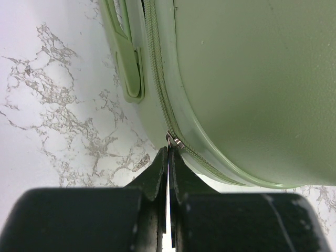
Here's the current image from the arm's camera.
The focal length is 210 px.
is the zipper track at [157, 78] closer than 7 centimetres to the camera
No.

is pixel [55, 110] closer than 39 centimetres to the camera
Yes.

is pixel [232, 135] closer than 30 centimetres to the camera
Yes.

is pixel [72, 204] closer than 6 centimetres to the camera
Yes.

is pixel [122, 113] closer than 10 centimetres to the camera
No.

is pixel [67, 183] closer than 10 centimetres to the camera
No.

